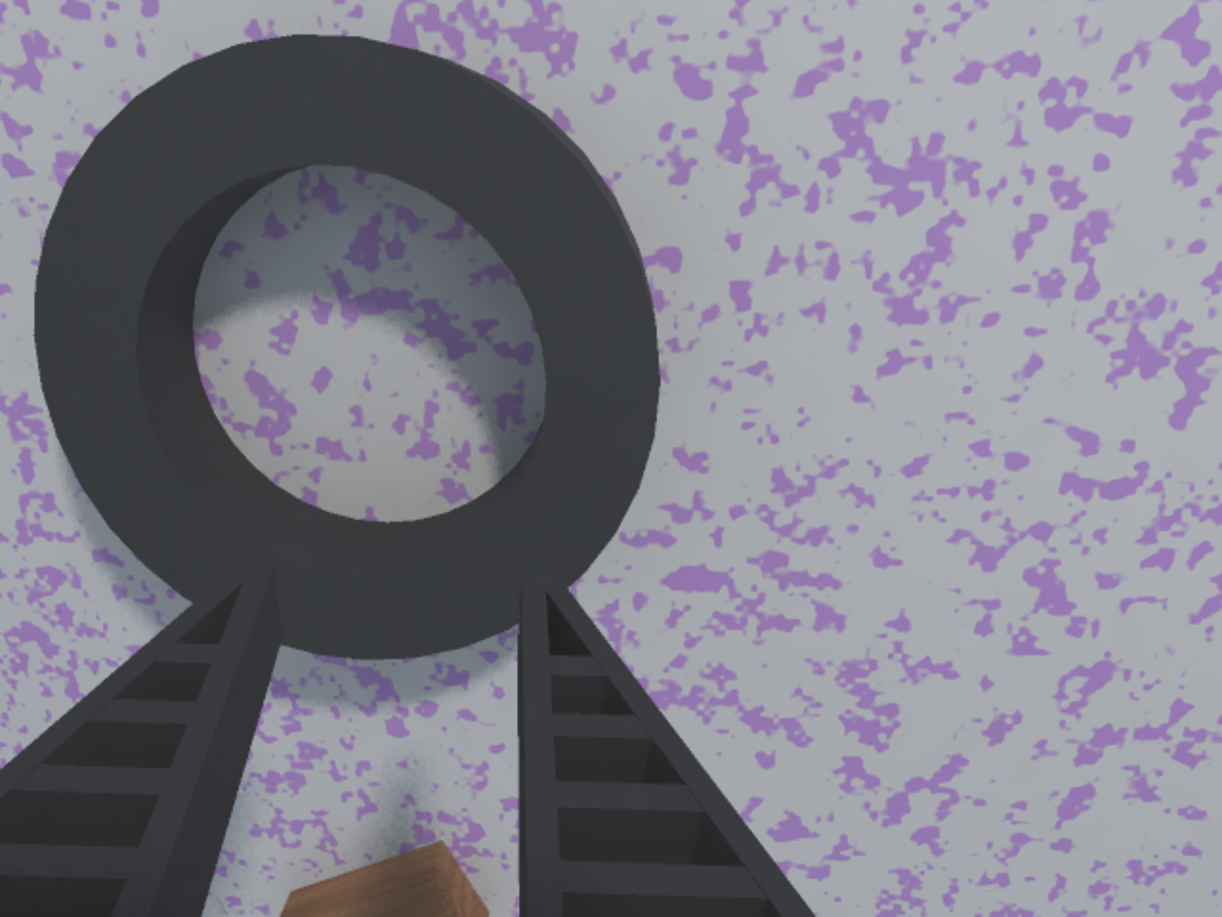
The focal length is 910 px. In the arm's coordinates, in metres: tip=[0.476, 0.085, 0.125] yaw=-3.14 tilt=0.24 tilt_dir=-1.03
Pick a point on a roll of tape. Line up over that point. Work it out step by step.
Roll of tape: pixel (163, 411)
Where the gripper would land: (477, 435)
Error right in the image ~ -0.059 m
Error up in the image ~ 0.006 m
Image right, in the arm's axes = (cos(yaw), sin(yaw)) = (cos(-3.14), sin(-3.14)) = (-1.000, -0.002)
Image up, in the arm's axes = (-sin(yaw), cos(yaw)) = (0.002, -1.000)
Move = error right * image right + error up * image up = -0.059 * (-1.000, -0.002) + 0.006 * (0.002, -1.000) = (0.059, -0.006) m
Goal = tip + move = (0.476, 0.085) + (0.059, -0.006) = (0.535, 0.079) m
Length of the move = sqrt(0.059**2 + (-0.006)**2) = 0.059 m
Lined up already (within 0.02 m)? 0.059 >= 0.02, so no
